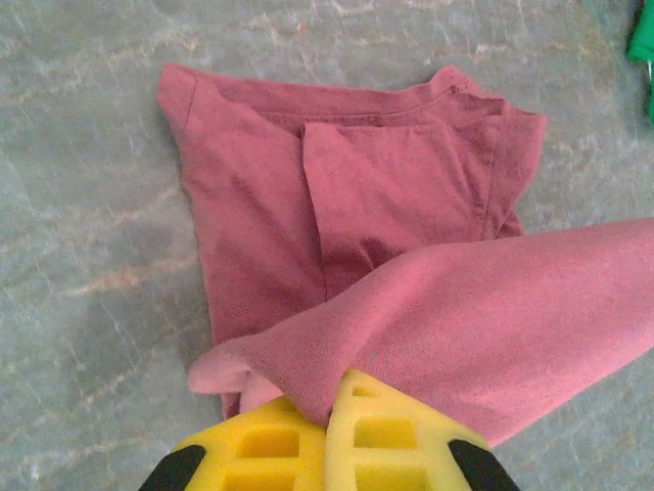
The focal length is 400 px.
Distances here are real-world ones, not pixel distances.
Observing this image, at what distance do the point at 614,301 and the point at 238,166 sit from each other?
19.7 centimetres

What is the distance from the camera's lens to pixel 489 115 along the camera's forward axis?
0.29 metres

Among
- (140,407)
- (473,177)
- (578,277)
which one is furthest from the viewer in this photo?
(473,177)

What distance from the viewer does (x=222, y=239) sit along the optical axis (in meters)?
0.22

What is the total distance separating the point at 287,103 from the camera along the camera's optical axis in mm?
235

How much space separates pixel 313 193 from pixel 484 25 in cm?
20.2

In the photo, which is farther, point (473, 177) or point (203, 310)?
point (473, 177)

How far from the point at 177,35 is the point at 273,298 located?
0.15 meters

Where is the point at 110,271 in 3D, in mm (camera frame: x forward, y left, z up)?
(201, 106, -13)

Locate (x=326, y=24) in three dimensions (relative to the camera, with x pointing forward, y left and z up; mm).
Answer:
(250, -3, 139)

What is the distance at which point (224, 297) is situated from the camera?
220mm

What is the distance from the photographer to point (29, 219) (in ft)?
0.61

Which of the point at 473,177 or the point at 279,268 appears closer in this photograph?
the point at 279,268

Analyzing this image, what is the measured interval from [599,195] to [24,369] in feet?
1.45

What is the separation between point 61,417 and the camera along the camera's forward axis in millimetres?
192

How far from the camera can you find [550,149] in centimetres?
33.4

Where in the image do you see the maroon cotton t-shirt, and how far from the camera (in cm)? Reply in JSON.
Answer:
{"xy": [389, 195], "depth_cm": 26.0}

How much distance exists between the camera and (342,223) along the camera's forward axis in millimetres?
242
